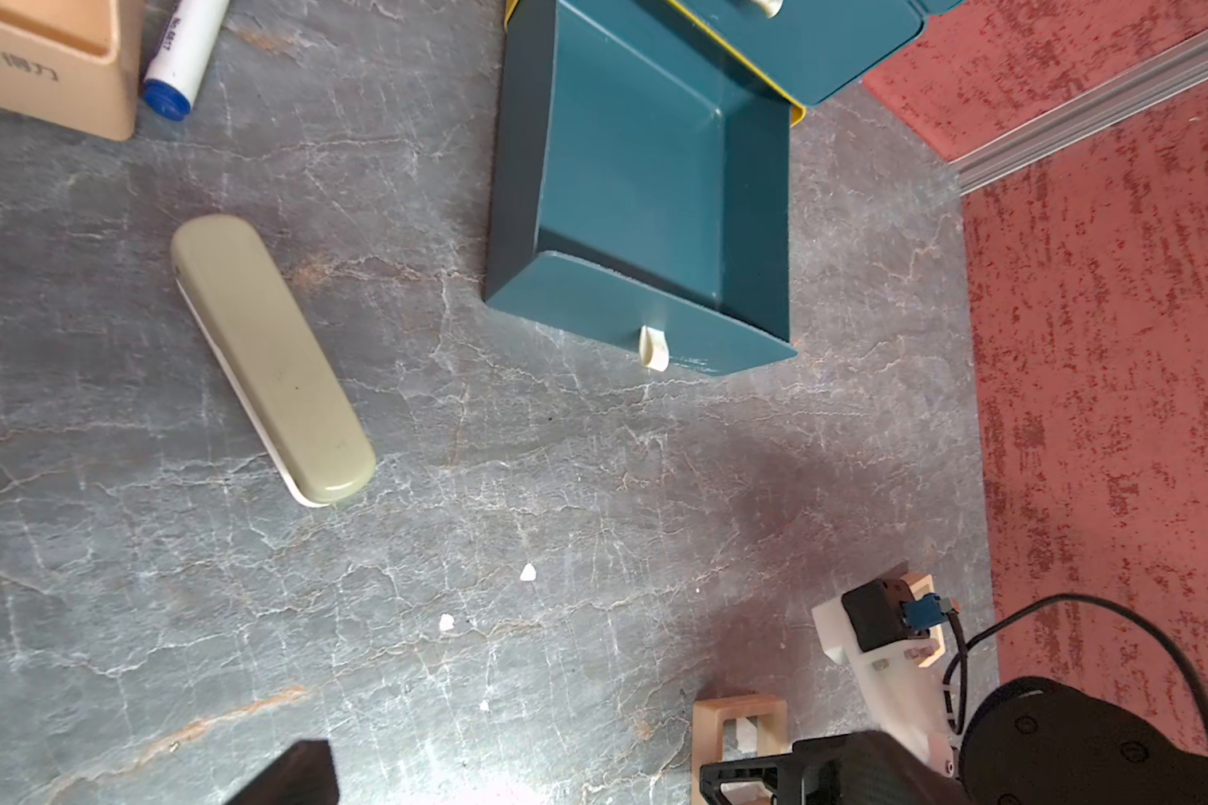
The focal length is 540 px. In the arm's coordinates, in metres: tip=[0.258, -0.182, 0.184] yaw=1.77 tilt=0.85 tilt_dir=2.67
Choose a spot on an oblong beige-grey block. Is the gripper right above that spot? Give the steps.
Oblong beige-grey block: at (272, 360)
Spot straight below the gripper: (359, 637)
Error right in the picture ≈ -0.045 m
Error up in the picture ≈ 0.098 m
Picture right, in the arm's axes = (cos(yaw), sin(yaw)) = (cos(1.77), sin(1.77)) = (-0.198, 0.980)
Picture up, in the arm's axes = (-sin(yaw), cos(yaw)) = (-0.980, -0.198)
Move = error right * picture right + error up * picture up = -0.045 * (-0.198, 0.980) + 0.098 * (-0.980, -0.198) = (-0.087, -0.064) m
New position = tip + move = (0.258, -0.182) + (-0.087, -0.064) = (0.171, -0.246) m
Distance to move = sqrt((-0.087)^2 + (-0.064)^2) = 0.108 m
Lined up (within 0.02 m)? 0.108 >= 0.02, so no
